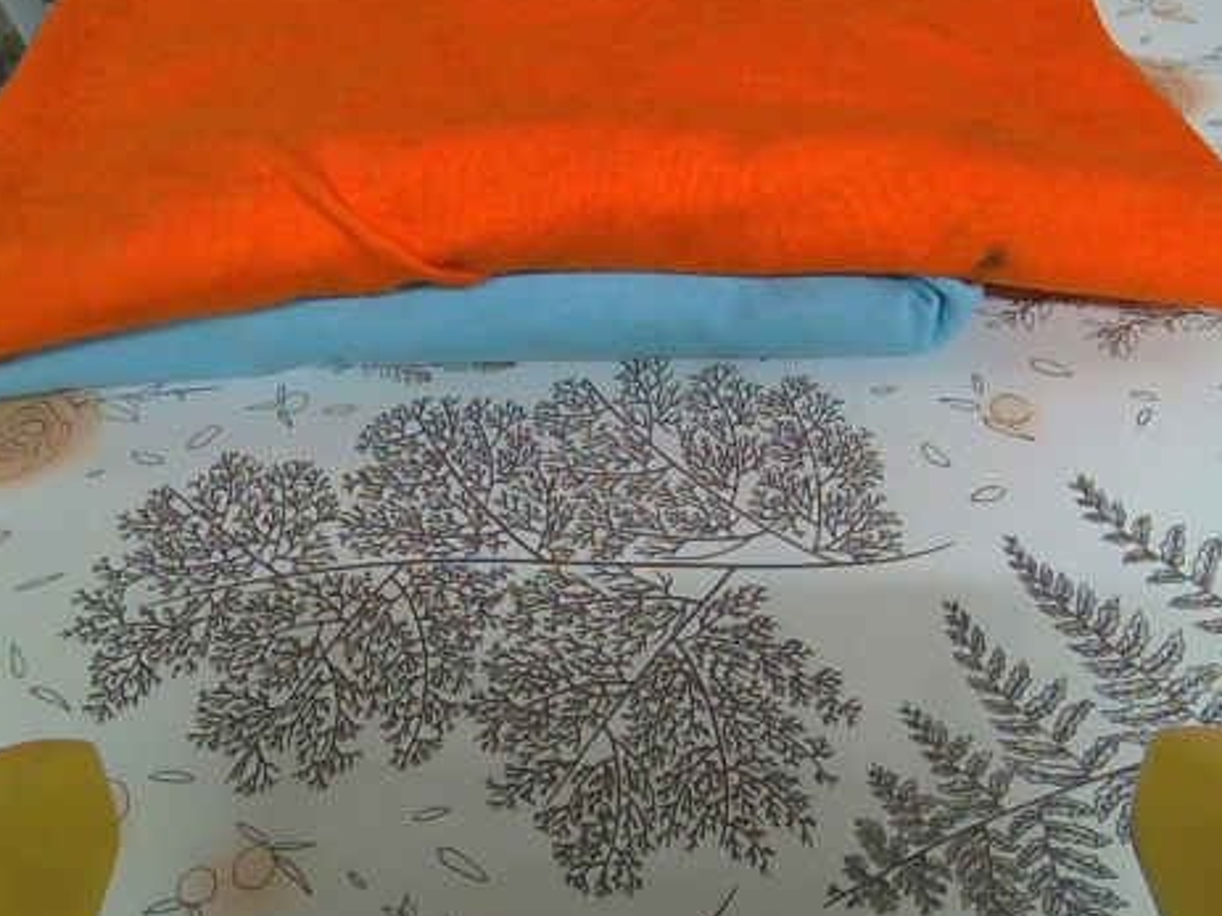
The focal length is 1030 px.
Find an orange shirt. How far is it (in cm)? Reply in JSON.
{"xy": [568, 35], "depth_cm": 22.8}
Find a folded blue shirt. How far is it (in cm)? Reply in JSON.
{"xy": [542, 323], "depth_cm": 21.1}
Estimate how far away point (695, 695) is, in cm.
17.1
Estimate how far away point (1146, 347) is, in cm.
20.9
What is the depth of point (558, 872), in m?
0.156
